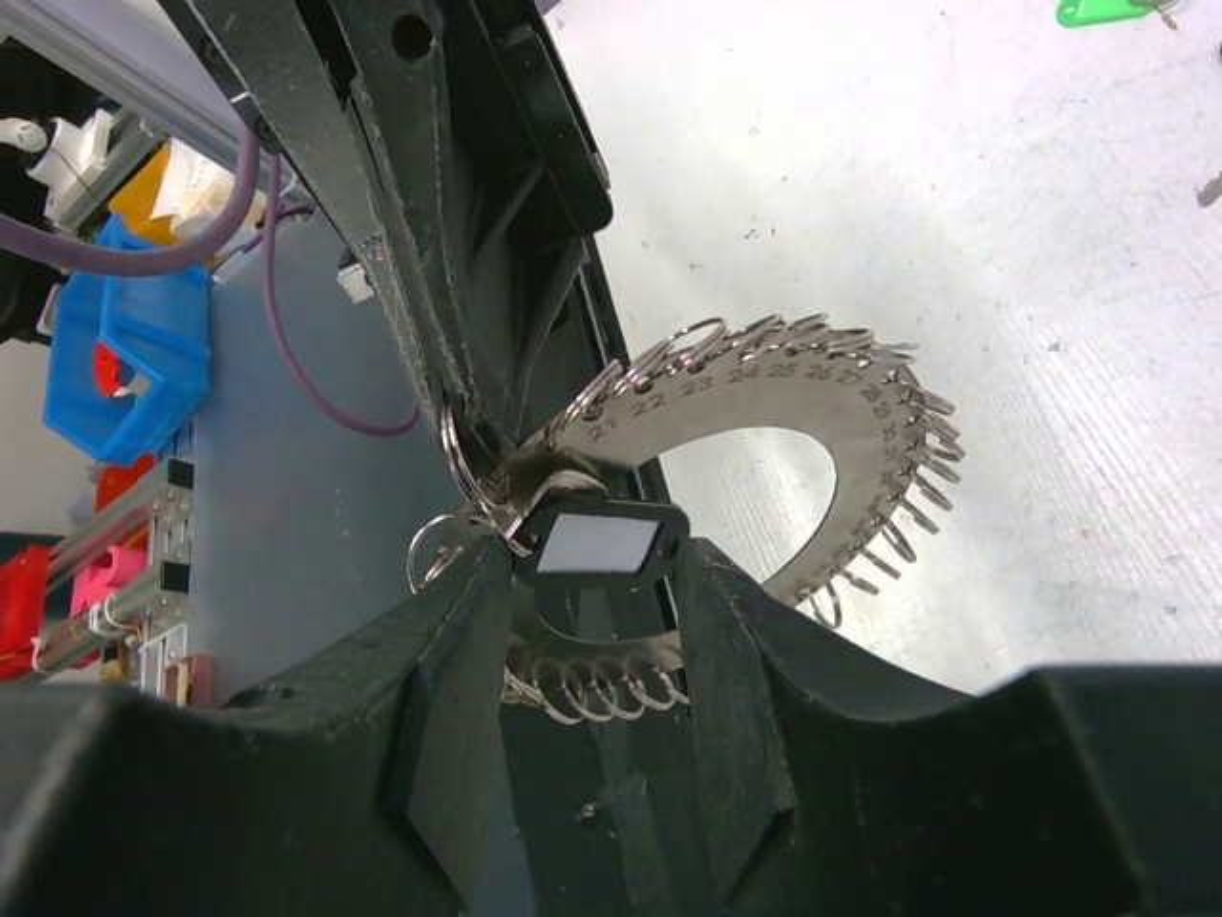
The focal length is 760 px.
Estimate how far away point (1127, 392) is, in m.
0.347
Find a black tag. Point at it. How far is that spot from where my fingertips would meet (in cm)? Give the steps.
Where the fingertips would meet: pixel (592, 550), depth ≈ 14.9 cm
Black tag: pixel (596, 547), depth ≈ 15.3 cm
Ahead = object depth - fingertip depth = 15.3 - 14.9 = 0.4 cm
Right of the fingertips ≈ 0.1 cm
Down from the fingertips ≈ 0.0 cm
Distance = √(ahead² + right² + down²) = √(0.4² + 0.1² + 0.0²) = 0.4 cm
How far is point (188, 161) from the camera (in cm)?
89.2
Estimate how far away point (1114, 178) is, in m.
0.378
